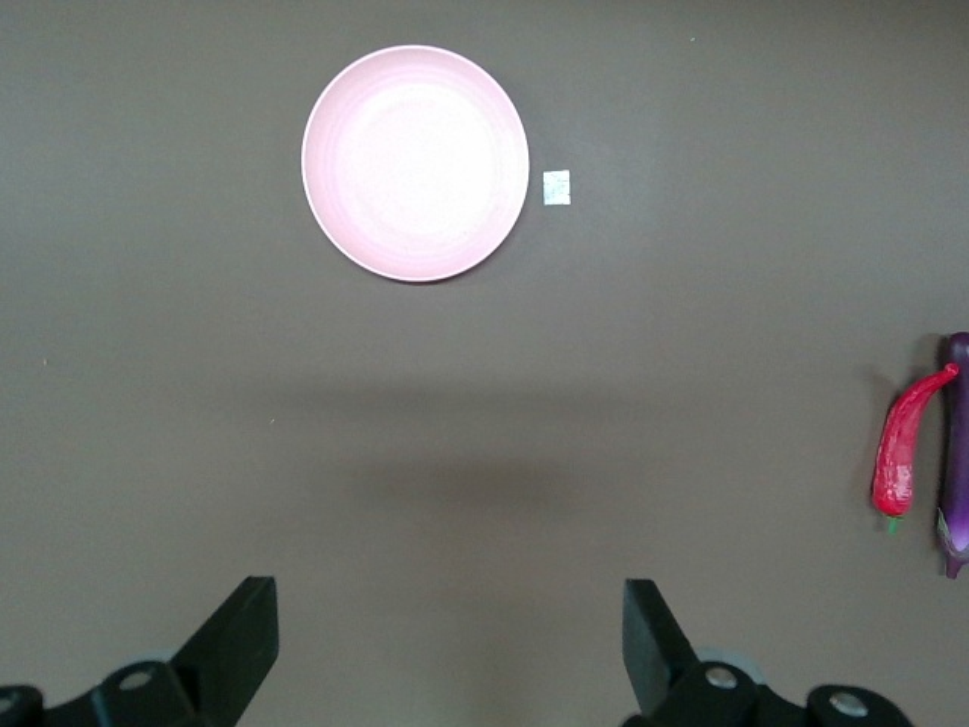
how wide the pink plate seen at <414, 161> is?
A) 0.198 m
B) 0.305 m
A
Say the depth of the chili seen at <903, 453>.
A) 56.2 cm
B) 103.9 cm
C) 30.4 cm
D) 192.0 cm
A
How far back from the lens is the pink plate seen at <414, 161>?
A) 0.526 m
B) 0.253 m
A
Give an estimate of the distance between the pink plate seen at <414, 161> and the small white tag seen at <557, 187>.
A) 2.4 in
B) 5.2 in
B
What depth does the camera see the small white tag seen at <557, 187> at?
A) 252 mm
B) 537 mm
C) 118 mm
B
